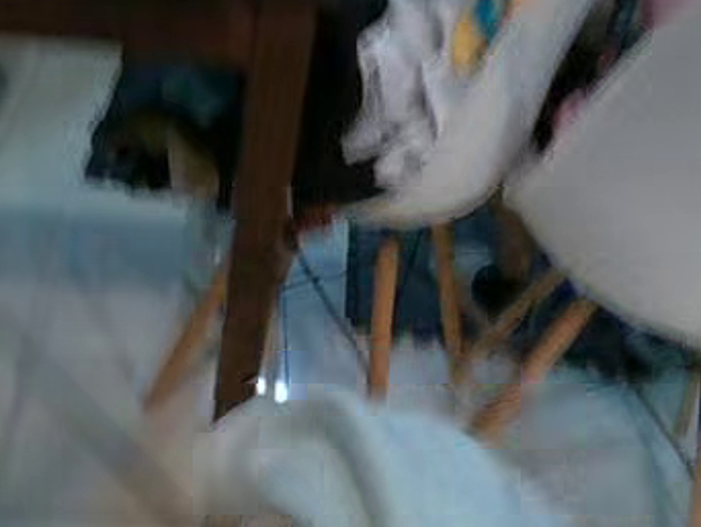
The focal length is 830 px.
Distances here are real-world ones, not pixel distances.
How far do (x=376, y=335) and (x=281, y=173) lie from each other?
0.490 meters

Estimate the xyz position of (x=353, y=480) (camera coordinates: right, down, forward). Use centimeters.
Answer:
(0.0, 2.1, 8.0)

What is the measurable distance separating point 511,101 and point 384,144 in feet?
0.477

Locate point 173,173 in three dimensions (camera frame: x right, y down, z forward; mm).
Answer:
(-193, -97, 913)

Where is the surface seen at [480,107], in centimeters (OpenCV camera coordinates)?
(13.5, -16.0, 88.7)

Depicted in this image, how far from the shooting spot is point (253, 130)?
2.258 feet

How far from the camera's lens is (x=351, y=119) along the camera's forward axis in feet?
2.738

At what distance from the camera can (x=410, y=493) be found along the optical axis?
76 mm

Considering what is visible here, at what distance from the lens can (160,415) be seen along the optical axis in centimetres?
124.6

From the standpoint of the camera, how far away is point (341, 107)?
2.700ft

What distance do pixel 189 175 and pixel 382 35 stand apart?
9.81 inches

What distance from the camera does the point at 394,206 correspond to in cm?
91.4

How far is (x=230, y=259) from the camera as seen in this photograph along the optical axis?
77.1 cm

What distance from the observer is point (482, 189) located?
3.141 feet

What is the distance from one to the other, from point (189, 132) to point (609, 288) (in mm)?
478

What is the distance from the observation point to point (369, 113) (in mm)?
859
